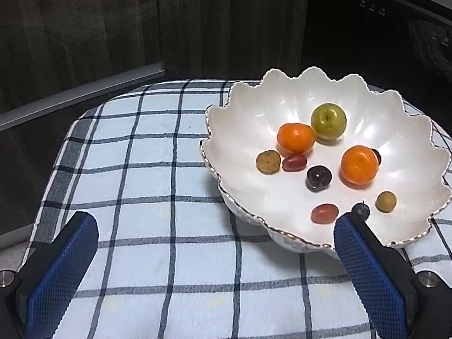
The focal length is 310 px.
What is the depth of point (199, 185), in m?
0.350
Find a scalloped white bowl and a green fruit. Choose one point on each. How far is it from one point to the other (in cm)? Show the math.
Scalloped white bowl: at (243, 128), depth ≈ 38.4 cm
Green fruit: at (330, 121), depth ≈ 37.1 cm
Offset in the image plane ≈ 11.0 cm
Depth offset = 38.4 − 37.1 = 1.3 cm
Straight-line distance = √(offset in the image plane² + depth offset²) = √(11.0² + 1.3²) = 11.1 cm
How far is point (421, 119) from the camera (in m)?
0.332
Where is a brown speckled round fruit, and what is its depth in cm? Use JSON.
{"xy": [268, 163], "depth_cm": 34.6}
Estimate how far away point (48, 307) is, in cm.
6.7
